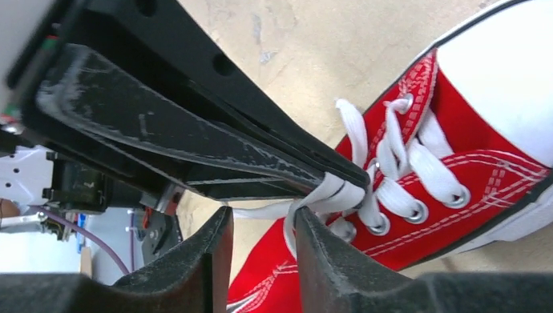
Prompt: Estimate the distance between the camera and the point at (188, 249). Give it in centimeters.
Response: 9.3 cm.

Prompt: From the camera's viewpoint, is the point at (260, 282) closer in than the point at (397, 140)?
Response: Nope.

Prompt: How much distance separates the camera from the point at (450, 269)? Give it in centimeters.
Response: 16.9 cm.

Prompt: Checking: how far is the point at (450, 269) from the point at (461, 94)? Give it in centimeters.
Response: 8.7 cm.

